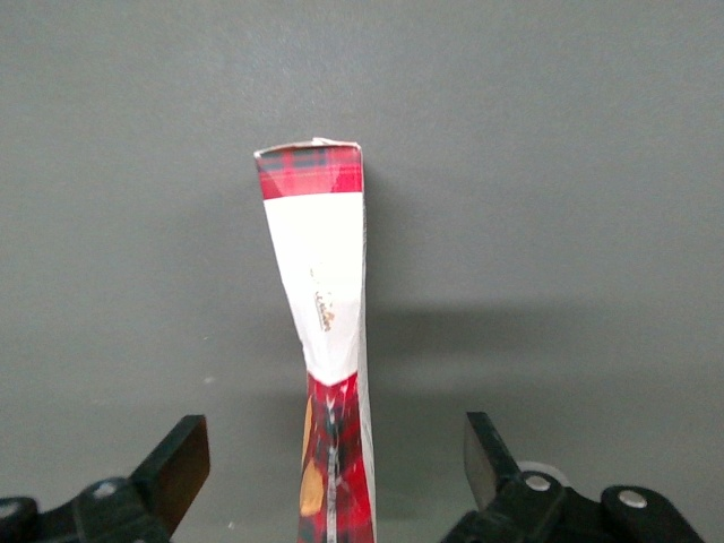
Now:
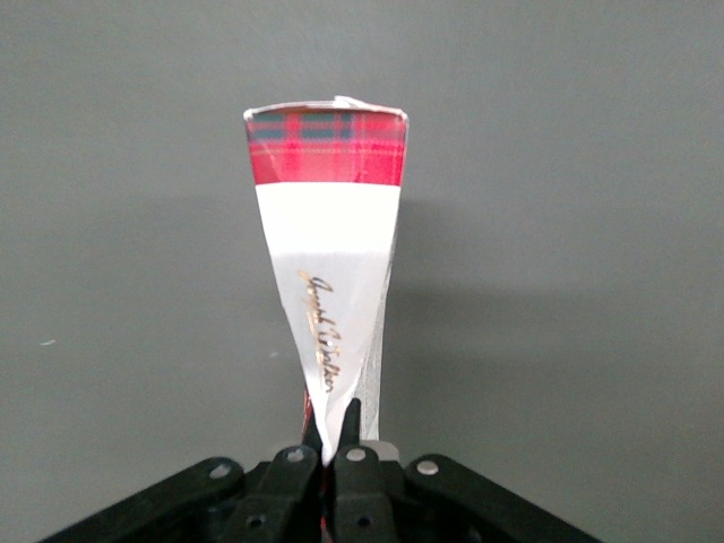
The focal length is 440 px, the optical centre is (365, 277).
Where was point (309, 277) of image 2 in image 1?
moved
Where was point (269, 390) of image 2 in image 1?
[212, 425]
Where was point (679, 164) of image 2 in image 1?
out of view
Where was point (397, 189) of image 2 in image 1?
moved
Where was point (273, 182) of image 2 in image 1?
moved
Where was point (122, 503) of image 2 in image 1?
on the gripper
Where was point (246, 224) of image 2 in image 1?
[163, 207]
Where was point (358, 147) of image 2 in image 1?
moved
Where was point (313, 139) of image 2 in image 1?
moved
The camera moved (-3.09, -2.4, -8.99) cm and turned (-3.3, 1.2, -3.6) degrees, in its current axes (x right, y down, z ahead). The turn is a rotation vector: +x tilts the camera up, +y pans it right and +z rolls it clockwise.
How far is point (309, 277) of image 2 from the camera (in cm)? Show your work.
In image 1: it moved, so can't triangulate
Depth by eye ≈ 12.9 cm
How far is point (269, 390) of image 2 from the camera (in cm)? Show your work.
In image 1: (212, 425)
Lens distortion: small
Corrected for the turn = (212, 425) rotated by (3.3, -1.2, 3.6) degrees = (196, 388)
Parallax in x = 196 − 269 = -73 px
Pixels from centre = 196 − 365 = -169 px
Depth = (focal length × move right − pixels from centre × move ahead) ÷ parallax = (440 × (-3.09) − (-169) × (-8.99)) ÷ (-73) = (-1359.6 − 1519.31) ÷ (-73) = -2878.91 ÷ (-73) = 39.4 cm
